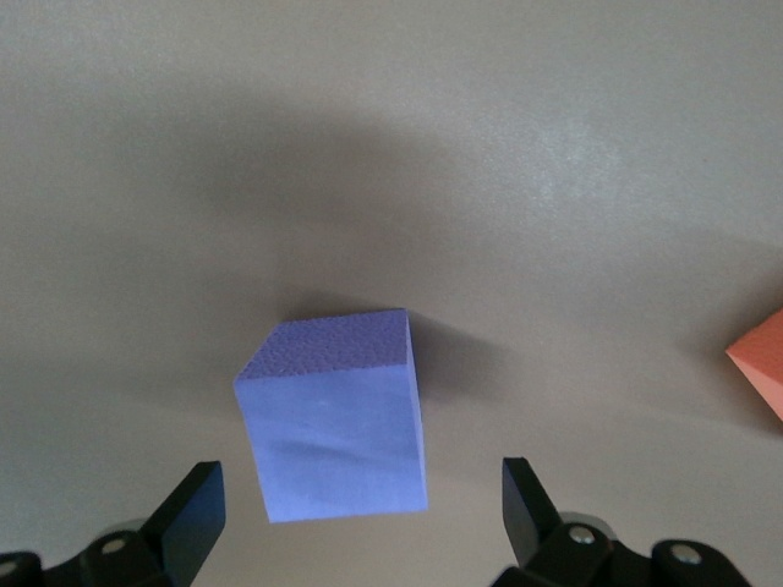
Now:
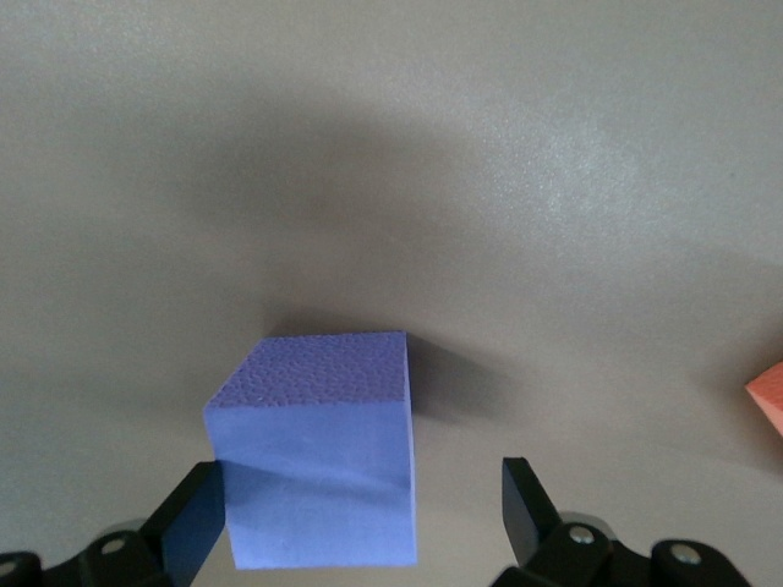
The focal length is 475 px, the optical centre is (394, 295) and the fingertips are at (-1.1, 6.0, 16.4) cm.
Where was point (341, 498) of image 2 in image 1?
[357, 455]
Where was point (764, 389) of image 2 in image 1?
[742, 352]
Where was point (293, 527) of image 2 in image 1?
[317, 482]
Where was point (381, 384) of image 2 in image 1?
[386, 352]
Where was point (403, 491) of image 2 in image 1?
[411, 446]
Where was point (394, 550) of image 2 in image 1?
[407, 498]
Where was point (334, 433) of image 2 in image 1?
[350, 398]
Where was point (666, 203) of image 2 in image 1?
[647, 188]
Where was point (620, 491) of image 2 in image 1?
[617, 451]
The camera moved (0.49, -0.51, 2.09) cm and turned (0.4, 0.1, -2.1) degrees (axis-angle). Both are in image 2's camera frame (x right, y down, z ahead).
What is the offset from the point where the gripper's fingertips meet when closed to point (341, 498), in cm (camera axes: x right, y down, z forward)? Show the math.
In image 1: (357, 455)
Lens distortion: small
Corrected for the turn = (357, 455) rotated by (-0.4, -0.1, 2.1) degrees = (350, 457)
Shift in y = 457 − 498 = -41 px
Pixels from centre = 457 − 295 = 162 px
Depth = (focal length × move down − pixels from centre × move ahead) / shift = (475 × (-0.51) − 162 × 2.09) / (-41) = (-242.25 − 338.58) / (-41) = -580.83 / (-41) = 14.2 cm
Right of the camera = (x − centre x) × depth / focal length = (341 − 394) × 14.2 / 475 = -1.6 cm
Down from the camera = (y − centre y) × depth / focal length = (498 − 295) × 14.2 / 475 = 6.1 cm
From the fingertips = (right, down, depth) − fingertips = (-1.6, 6.1, 14.2) − (-1.1, 6.0, 16.4) = (-0.5, 0.1, -2.2) cm
Would the fingertips close on that exact spot? yes
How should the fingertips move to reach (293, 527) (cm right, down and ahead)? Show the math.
In image 1: (317, 482)
Lens distortion: small
Corrected for the turn = (317, 482) rotated by (-0.4, -0.1, 2.1) degrees = (309, 483)
Shift in y = 483 − 527 = -44 px
Pixels from centre = 483 − 295 = 188 px
Depth = (focal length × move down − pixels from centre × move ahead) / shift = (475 × (-0.51) − 188 × 2.09) / (-44) = (-242.25 − 392.92) / (-44) = -635.17 / (-44) = 14.4 cm
Right of the camera = (x − centre x) × depth / focal length = (293 − 394) × 14.4 / 475 = -3.1 cm
Down from the camera = (y − centre y) × depth / focal length = (527 − 295) × 14.4 / 475 = 7.0 cm
From the fingertips = (right, down, depth) − fingertips = (-3.1, 7.0, 14.4) − (-1.1, 6.0, 16.4) = (-2.0, 1.0, -2.0) cm
Would the fingertips close on that exact spot? maybe
